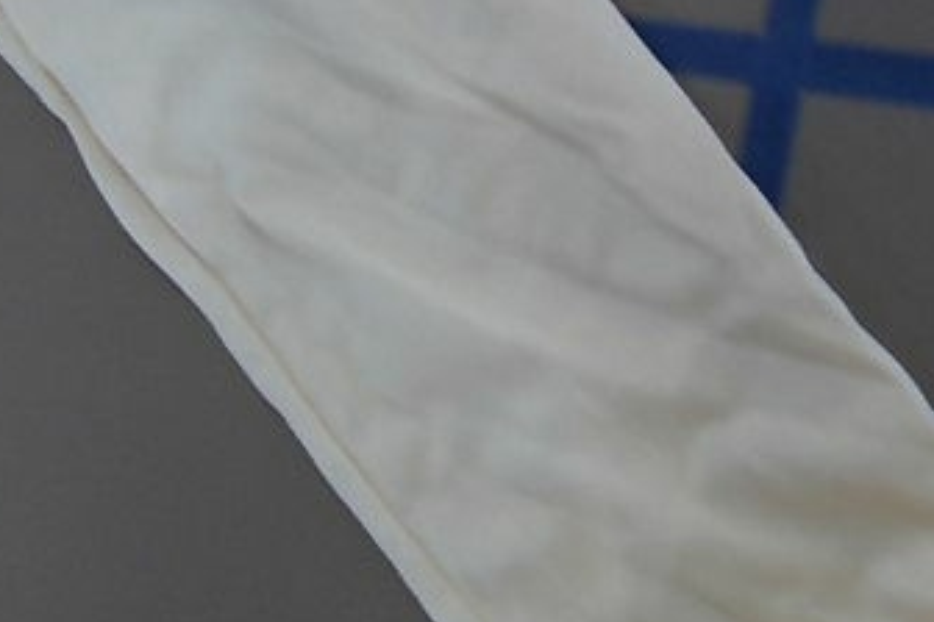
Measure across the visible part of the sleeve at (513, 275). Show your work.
True size ~ 11.4 cm
Edges: (302, 444), (704, 123)
Size in the image = sqrt((704 - 302)**2 + (444 - 123)**2) = 514 px
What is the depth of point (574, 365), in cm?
26.7
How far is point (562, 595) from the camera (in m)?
0.27
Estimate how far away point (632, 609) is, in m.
0.26
